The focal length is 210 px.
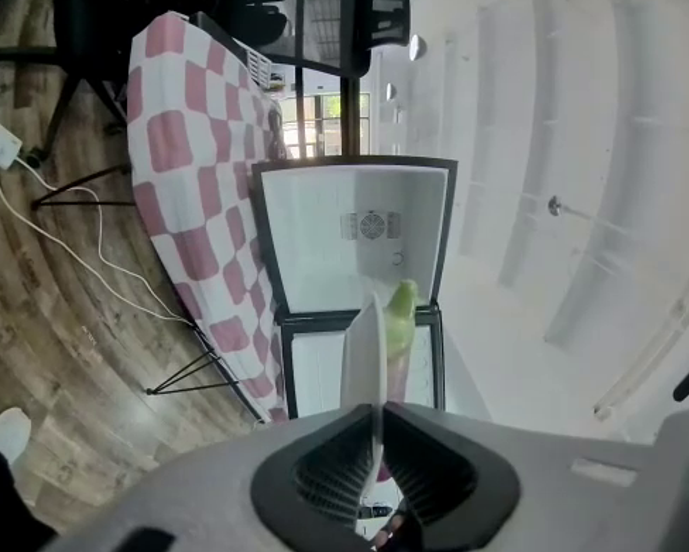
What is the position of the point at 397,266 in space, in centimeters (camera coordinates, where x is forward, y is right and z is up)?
(81.1, 20.4, 4.1)

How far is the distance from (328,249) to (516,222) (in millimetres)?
3558

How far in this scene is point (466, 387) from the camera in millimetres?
2193

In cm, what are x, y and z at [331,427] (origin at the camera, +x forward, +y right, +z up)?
(7.6, -0.7, -6.3)

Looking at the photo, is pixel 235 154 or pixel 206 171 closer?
pixel 206 171

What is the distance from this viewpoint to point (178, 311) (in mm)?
1116

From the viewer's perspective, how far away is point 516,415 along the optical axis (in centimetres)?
164.7

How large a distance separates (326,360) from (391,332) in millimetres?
480

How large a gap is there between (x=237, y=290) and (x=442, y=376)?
0.603 meters

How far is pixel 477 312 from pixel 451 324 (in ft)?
1.685

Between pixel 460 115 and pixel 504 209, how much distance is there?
2.203 metres

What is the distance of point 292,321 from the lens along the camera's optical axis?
0.622 metres

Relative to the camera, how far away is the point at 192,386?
111.0 centimetres

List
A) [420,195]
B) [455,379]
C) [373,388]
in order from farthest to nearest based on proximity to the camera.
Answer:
[455,379]
[420,195]
[373,388]

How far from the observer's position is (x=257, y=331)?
0.511m

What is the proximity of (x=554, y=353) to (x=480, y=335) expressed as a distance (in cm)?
109.6

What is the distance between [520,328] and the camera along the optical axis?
2.470 meters

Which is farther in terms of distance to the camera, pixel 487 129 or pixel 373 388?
pixel 487 129

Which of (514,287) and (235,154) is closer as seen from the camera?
(235,154)

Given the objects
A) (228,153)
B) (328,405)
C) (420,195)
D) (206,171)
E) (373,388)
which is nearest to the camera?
(373,388)

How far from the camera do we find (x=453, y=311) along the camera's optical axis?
307.1cm

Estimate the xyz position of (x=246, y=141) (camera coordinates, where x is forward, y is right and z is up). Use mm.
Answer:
(481, -247, 336)

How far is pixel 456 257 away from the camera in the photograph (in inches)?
163.57
